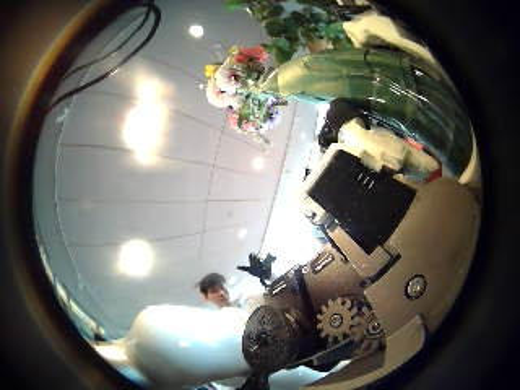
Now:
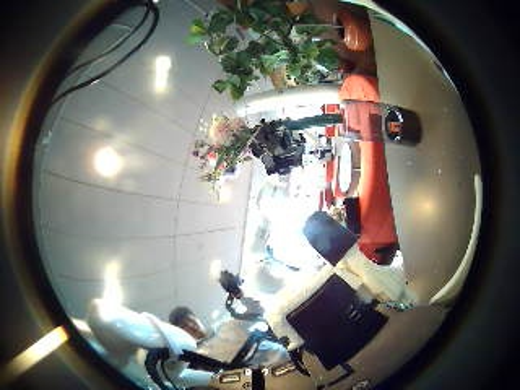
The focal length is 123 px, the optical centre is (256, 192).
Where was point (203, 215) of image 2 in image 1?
[235, 183]
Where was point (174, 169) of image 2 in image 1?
[209, 135]
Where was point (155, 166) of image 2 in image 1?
[189, 131]
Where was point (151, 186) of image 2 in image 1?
[185, 150]
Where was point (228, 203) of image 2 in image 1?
[259, 176]
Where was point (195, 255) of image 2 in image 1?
[223, 223]
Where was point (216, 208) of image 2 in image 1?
[248, 178]
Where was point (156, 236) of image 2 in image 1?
[187, 201]
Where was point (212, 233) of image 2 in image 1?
[241, 202]
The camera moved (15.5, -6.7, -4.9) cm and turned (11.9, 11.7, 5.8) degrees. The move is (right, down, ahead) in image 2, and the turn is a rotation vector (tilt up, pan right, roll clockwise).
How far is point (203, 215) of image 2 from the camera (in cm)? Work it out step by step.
Match in image 1: (235, 183)
Lens distortion: small
Without the rotation = (235, 183) rotated by (-11.9, -11.7, -5.8) degrees = (208, 213)
Parallax in x = 208 − 203 = 5 px, too small to triangulate
Depth ≈ 227.5 cm
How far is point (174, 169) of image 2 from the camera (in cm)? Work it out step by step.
Match in image 1: (209, 135)
Lens distortion: too large to triangulate
Depth ≈ 167.1 cm
